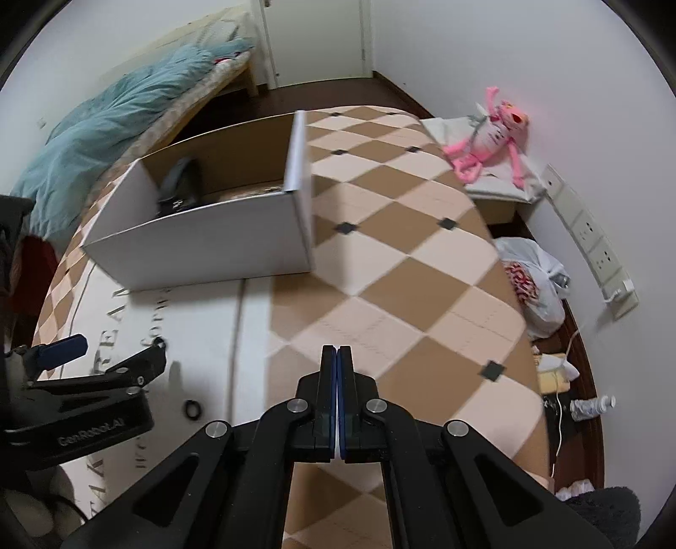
From where the picture was taken, the dark wood floor near (x=338, y=93) is about 1.557 m away.
In this photo, of the bed near (x=203, y=96) and the checked mat near (x=401, y=274), the more distant one is the bed.
The z-distance from the camera to the pink plush toy near (x=492, y=135) is 0.572 m.
